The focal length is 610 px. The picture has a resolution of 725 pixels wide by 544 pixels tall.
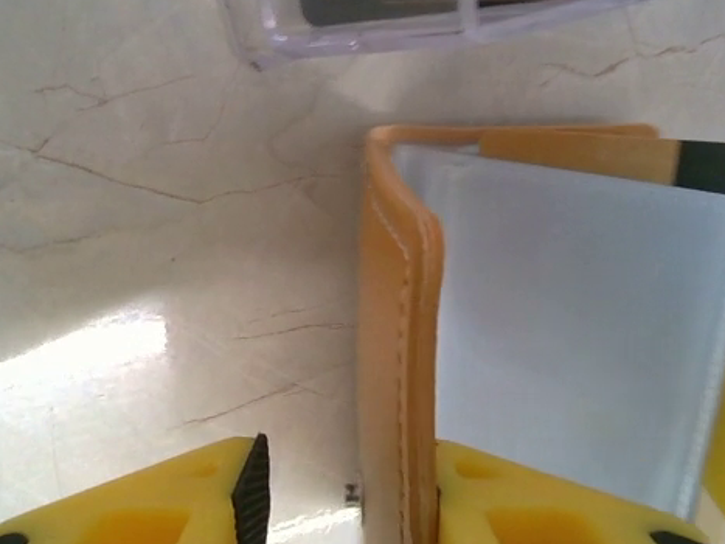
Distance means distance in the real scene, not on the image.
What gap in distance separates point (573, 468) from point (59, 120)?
111 millimetres

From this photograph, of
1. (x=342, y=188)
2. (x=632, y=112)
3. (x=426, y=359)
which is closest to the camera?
(x=426, y=359)

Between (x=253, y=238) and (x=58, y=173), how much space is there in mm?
39

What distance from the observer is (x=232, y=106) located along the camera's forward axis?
4.46 inches

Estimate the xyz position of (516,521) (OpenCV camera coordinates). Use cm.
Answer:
(1.7, 2.8, 7.2)

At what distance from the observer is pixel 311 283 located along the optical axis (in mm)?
136

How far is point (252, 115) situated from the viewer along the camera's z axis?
0.116 m

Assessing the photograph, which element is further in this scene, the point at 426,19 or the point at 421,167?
the point at 421,167

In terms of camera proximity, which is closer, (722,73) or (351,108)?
(351,108)

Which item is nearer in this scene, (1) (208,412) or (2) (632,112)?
(1) (208,412)

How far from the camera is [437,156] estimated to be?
4.85 inches

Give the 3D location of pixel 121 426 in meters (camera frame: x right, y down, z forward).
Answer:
(-0.050, 0.032, 0.125)

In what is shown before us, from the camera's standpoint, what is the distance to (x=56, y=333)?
0.112m

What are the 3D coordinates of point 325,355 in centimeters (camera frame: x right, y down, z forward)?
(-0.9, 1.9, 14.5)

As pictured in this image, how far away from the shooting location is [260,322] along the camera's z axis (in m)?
0.133

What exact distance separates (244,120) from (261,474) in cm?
6.5

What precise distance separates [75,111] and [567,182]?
8.6 centimetres

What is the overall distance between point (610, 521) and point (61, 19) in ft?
0.344

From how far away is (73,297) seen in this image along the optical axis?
111mm

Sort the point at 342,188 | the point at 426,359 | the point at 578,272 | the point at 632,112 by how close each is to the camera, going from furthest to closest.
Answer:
1. the point at 632,112
2. the point at 342,188
3. the point at 578,272
4. the point at 426,359

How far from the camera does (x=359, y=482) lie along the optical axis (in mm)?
165

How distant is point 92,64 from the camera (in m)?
0.099

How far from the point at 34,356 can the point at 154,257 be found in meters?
0.028
